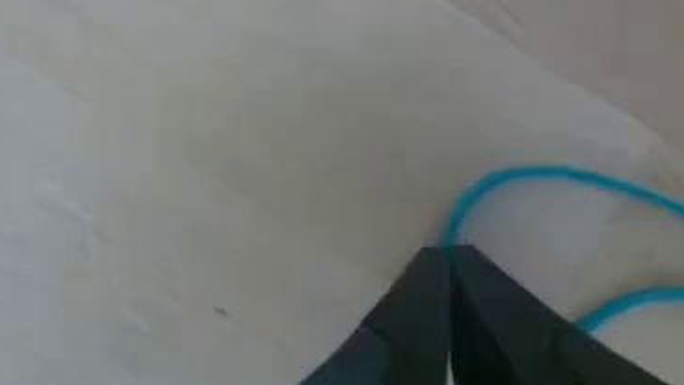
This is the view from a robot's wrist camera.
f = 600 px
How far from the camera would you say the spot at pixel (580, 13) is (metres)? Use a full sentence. The spot at pixel (580, 13) appears at a camera distance of 0.097 m.
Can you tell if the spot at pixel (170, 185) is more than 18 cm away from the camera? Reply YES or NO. NO
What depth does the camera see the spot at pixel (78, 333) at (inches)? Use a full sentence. Looking through the camera, the spot at pixel (78, 333) is about 4.4 in away.
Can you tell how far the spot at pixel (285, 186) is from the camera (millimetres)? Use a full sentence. From the lens, the spot at pixel (285, 186) is about 105 mm away.
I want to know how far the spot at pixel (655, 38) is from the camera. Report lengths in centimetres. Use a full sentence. The spot at pixel (655, 38) appears at a camera distance of 9.7 cm.
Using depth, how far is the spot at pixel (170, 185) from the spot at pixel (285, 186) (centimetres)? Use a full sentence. The distance of the spot at pixel (170, 185) from the spot at pixel (285, 186) is about 2.0 cm.
